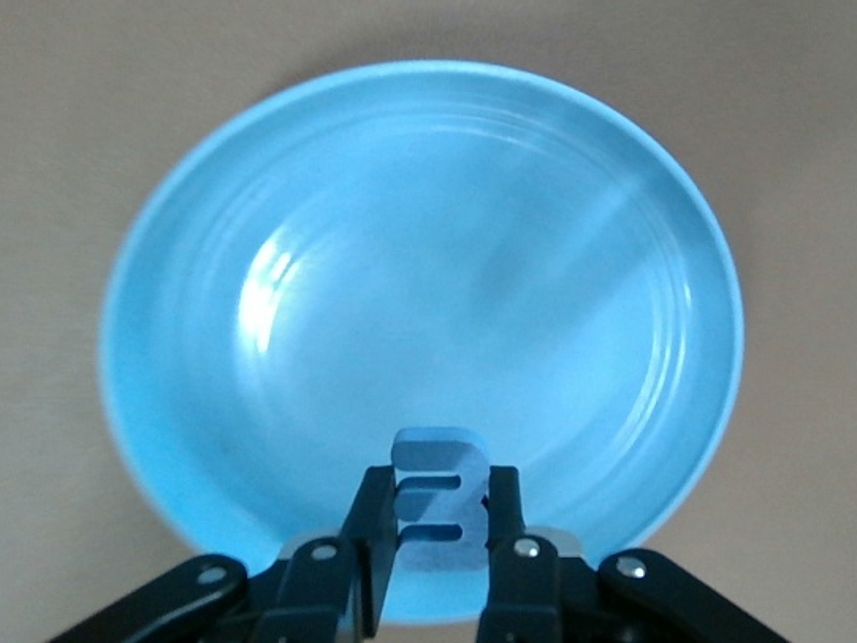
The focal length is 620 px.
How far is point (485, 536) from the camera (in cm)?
14.7
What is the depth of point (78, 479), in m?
0.214
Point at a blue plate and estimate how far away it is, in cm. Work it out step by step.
Position in the image: (444, 247)
Endpoints: (102, 322), (742, 307)
Span in pixels = sqrt((742 - 102)**2 + (322 - 307)**2) = 640 px
Physical span ~ 18.8 cm
Depth = focal length * physical span / span in pixels = 620 * 18.8 / 640 = 18.2 cm
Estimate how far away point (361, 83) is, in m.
0.158
